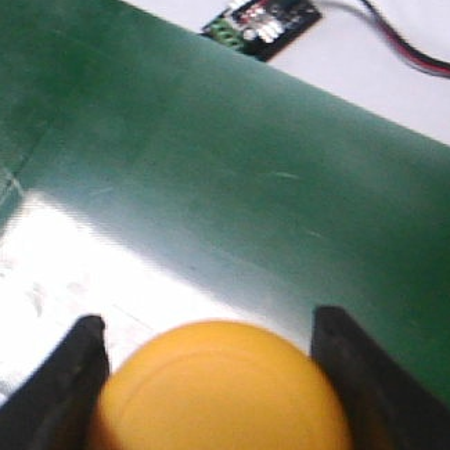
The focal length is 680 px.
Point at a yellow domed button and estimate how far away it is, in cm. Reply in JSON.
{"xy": [220, 431], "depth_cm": 9.1}
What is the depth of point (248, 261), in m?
0.233
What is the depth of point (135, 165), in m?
0.249
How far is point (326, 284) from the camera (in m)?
0.227
